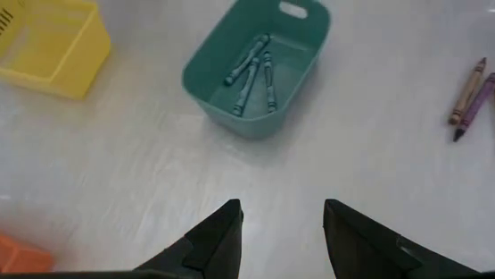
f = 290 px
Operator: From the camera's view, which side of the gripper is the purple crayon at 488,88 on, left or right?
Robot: right
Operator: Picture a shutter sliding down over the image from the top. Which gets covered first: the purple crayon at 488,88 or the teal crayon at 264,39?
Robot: the teal crayon
